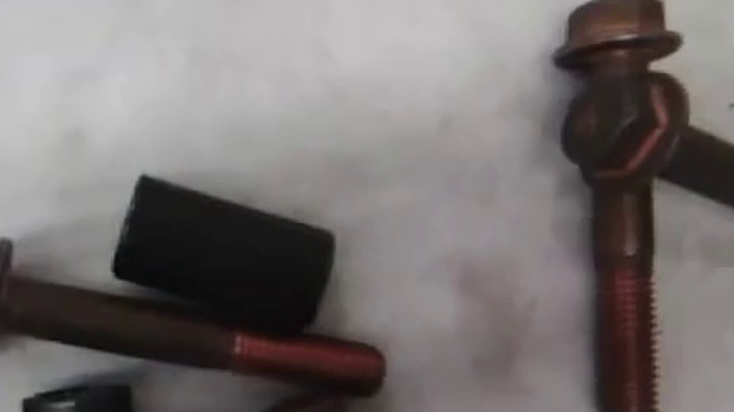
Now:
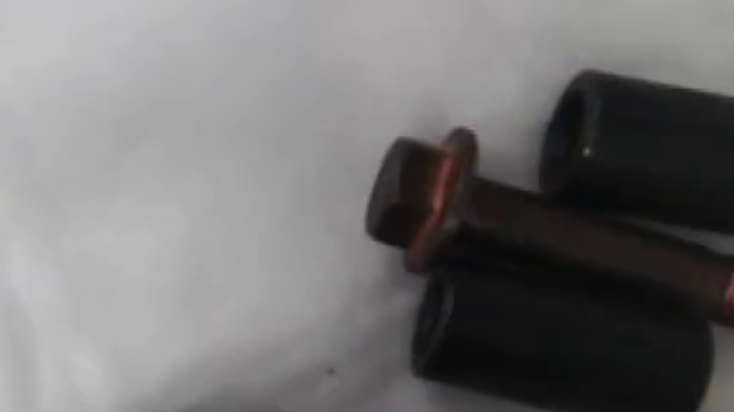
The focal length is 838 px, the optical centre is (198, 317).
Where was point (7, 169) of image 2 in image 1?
out of view
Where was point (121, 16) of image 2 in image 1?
out of view
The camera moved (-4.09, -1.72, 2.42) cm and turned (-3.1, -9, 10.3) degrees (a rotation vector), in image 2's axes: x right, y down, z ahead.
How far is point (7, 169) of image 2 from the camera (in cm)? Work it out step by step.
Match in image 1: out of view, so can't triangulate
Depth ≈ 13.1 cm
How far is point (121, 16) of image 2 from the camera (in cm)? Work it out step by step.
Match in image 1: out of view, so can't triangulate
Depth ≈ 13.0 cm
